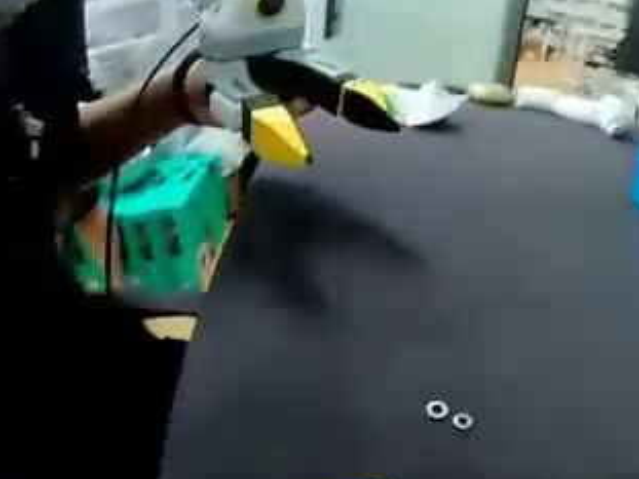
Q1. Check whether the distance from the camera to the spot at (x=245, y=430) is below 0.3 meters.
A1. Yes.

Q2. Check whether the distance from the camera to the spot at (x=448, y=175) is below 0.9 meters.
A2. Yes.

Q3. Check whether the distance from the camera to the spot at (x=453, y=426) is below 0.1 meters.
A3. No.

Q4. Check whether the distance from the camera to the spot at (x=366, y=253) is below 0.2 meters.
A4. No.

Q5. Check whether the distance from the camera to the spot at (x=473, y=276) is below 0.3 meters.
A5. Yes.

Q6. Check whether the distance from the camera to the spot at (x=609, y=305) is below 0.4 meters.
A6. Yes.

